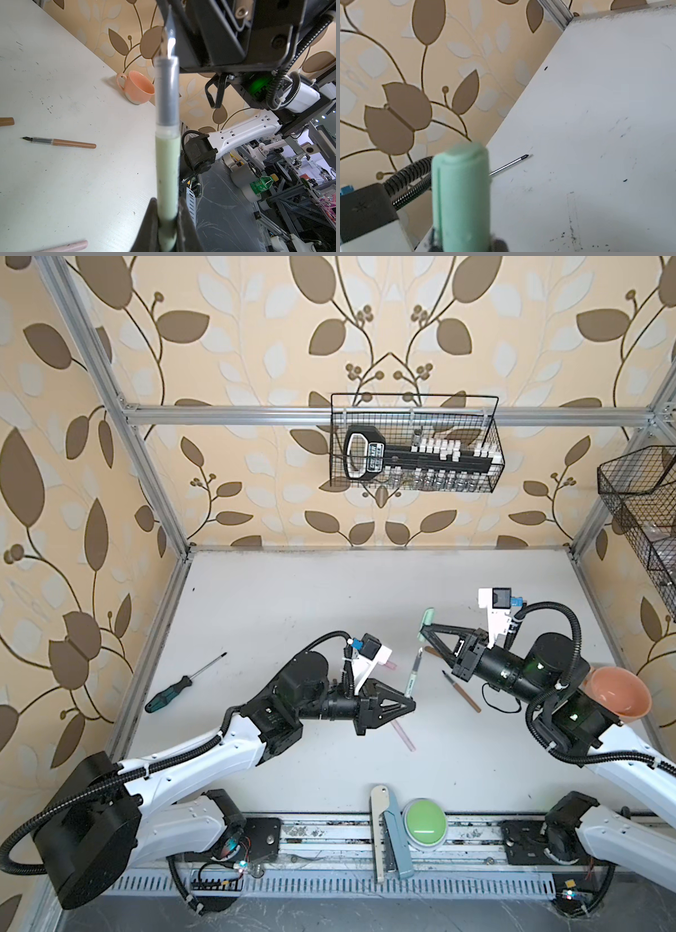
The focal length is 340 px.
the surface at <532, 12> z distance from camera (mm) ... 887
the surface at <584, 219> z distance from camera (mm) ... 499
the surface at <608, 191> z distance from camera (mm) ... 498
